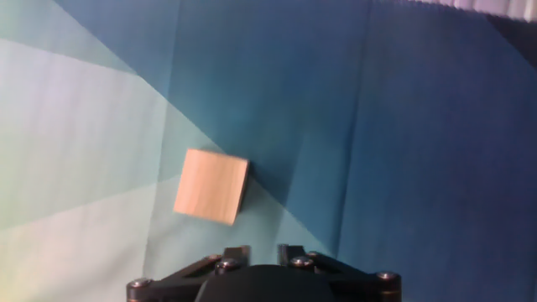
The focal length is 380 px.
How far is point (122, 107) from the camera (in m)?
0.409
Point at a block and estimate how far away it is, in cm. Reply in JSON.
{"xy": [213, 175], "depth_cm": 35.1}
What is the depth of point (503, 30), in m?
0.413
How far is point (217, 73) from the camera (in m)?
0.410
